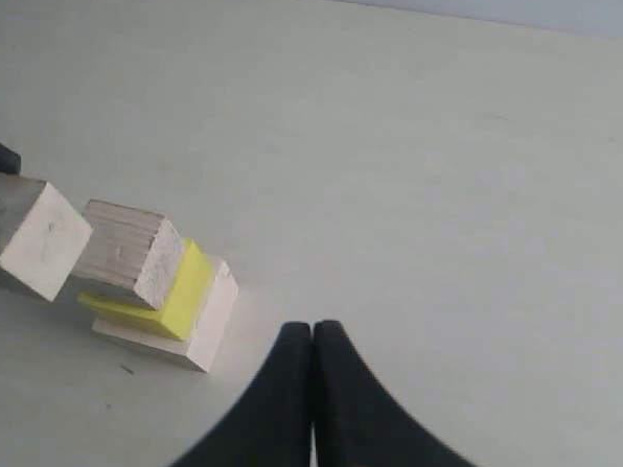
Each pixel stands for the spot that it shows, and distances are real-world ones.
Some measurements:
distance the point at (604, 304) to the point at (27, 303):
52.8 centimetres
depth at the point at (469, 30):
61.3 centimetres
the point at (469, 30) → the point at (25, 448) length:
62.5 centimetres
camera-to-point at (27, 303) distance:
48.7 centimetres
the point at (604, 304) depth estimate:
47.0 centimetres
